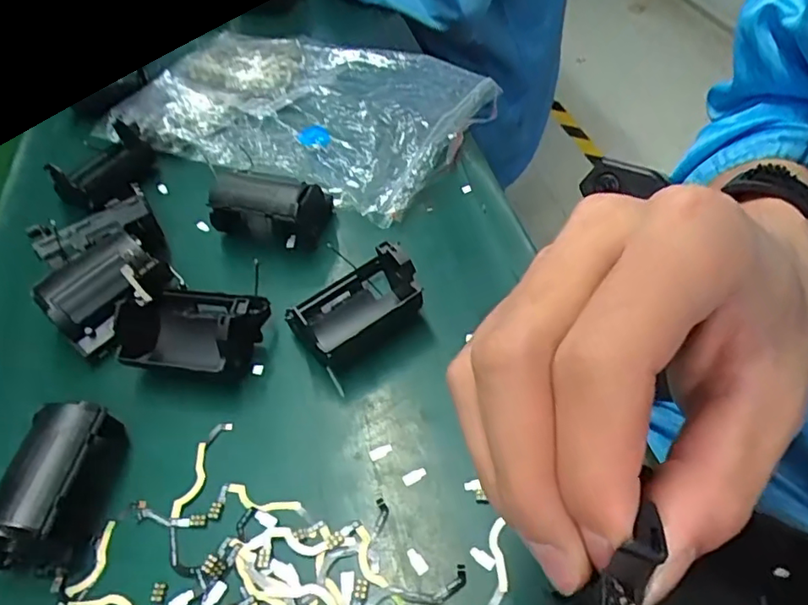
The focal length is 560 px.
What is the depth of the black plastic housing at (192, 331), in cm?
31.9
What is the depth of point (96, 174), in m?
0.41
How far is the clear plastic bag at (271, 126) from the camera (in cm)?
46.5
